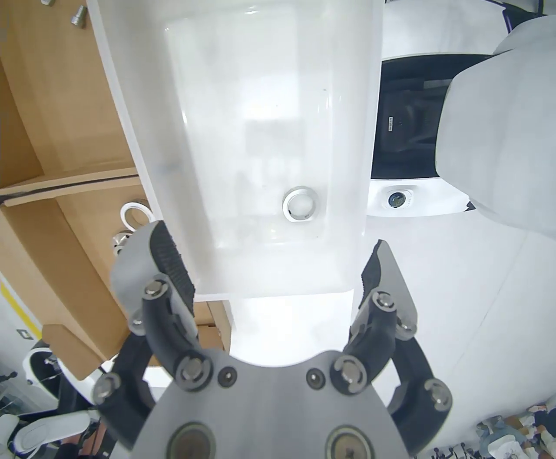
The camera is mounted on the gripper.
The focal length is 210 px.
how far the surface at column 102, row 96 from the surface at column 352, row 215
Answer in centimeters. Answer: 31.2 centimeters or so.
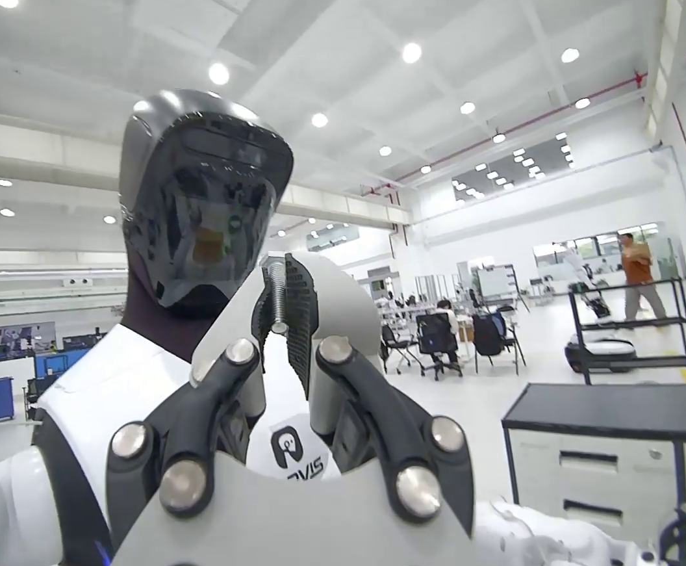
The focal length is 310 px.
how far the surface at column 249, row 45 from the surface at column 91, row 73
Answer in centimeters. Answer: 196.1 centimeters or so.
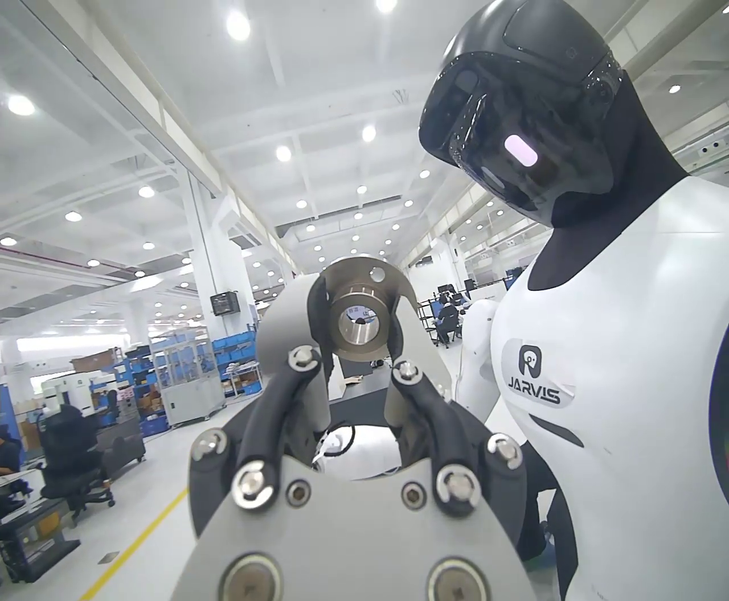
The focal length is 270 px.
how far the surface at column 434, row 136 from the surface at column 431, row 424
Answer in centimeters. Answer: 34.6 centimeters or so.
